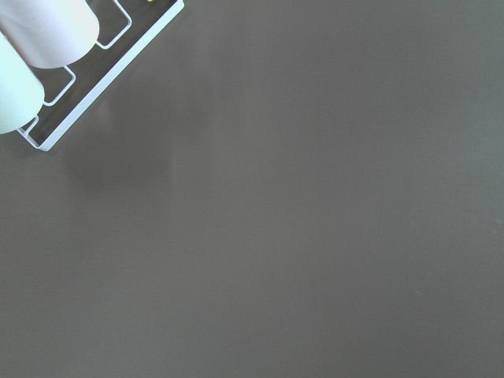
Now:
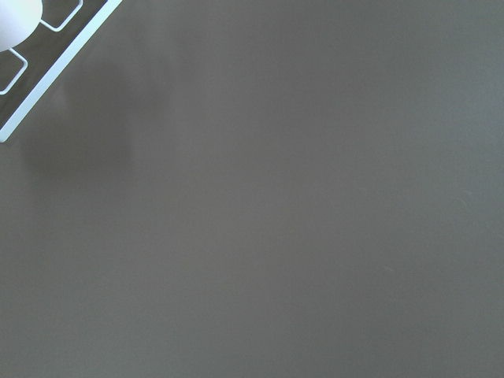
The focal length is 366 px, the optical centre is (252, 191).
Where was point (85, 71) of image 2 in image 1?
[129, 87]
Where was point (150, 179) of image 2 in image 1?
[186, 193]
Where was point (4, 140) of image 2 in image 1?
[47, 149]
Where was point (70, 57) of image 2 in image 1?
[116, 74]
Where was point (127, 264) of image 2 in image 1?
[159, 276]
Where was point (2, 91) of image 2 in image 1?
[50, 103]
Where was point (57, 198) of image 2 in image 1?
[95, 207]
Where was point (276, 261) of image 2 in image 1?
[307, 280]
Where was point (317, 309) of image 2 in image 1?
[348, 331]
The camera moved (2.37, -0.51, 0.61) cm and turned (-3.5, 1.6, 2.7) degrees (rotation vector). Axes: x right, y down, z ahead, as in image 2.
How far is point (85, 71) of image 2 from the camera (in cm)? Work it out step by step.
Same point in image 1: (129, 87)
Lens distortion: small
Without the rotation = (129, 87) rotated by (3.5, -1.6, -2.7) degrees = (110, 68)
Disparity in x = 110 − 85 = 25 px
Pixels from centre = 110 − 252 = -142 px
Depth = (focal length × move right − pixels from centre × move ahead) / disparity = (366 × 2.37 − (-142) × 0.61) / 25 = (867.42 − (-86.62)) / 25 = 954.04 / 25 = 38.2 cm
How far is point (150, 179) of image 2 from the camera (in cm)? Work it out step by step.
Same point in image 1: (186, 193)
Lens distortion: small
Without the rotation = (186, 193) rotated by (3.5, -1.6, -2.7) degrees = (175, 174)
Disparity in x = 175 − 150 = 25 px
Pixels from centre = 175 − 252 = -77 px
Depth = (focal length × move right − pixels from centre × move ahead) / disparity = (366 × 2.37 − (-77) × 0.61) / 25 = (867.42 − (-46.97)) / 25 = 914.39 / 25 = 36.6 cm
